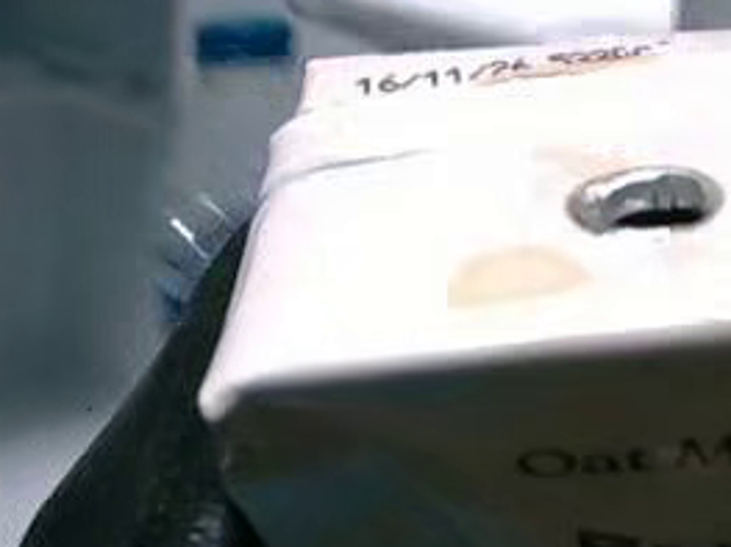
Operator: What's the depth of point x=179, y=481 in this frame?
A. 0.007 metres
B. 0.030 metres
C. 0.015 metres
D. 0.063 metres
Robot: D. 0.063 metres
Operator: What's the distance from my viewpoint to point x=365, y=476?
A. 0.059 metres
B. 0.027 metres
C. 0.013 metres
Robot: A. 0.059 metres
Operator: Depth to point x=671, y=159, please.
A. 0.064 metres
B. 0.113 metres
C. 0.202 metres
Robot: A. 0.064 metres
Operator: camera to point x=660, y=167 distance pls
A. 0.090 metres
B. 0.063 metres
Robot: B. 0.063 metres
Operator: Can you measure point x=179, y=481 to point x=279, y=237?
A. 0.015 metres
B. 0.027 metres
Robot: A. 0.015 metres
